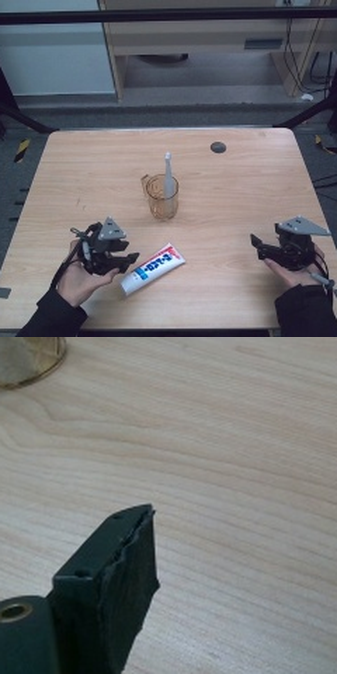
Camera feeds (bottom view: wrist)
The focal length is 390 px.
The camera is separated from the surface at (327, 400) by 21.4 centimeters.
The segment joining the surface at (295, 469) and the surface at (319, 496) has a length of 2.1 centimeters.
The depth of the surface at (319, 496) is 17.5 centimeters.
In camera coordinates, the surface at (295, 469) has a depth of 18.8 centimeters.
